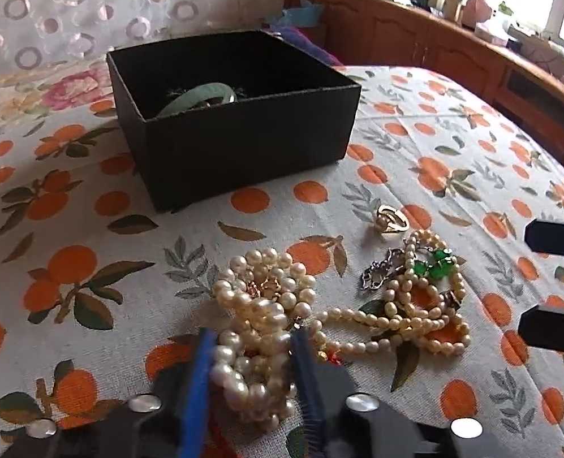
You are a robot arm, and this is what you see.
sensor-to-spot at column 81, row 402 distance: 10.5 centimetres
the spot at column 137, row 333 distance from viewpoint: 13.0 centimetres
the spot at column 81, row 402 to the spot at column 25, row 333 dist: 4.5 centimetres
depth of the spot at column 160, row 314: 13.8 centimetres
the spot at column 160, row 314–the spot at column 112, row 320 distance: 2.2 centimetres
